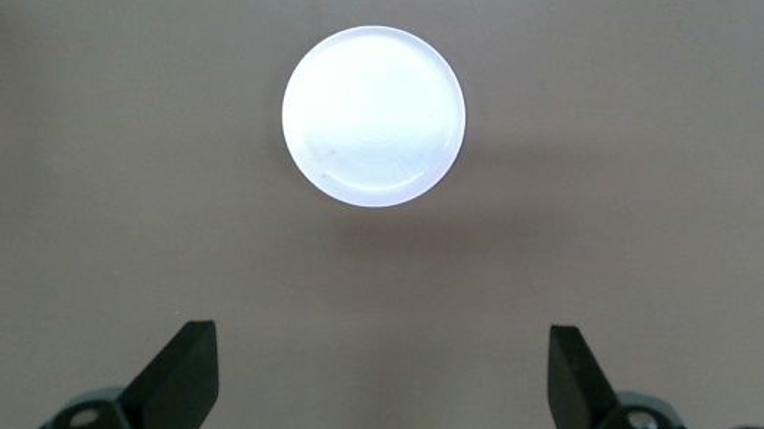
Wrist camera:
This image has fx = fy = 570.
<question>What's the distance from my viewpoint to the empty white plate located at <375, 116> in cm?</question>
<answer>59.0 centimeters.</answer>
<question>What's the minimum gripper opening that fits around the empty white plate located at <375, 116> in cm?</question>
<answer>18.8 centimeters.</answer>
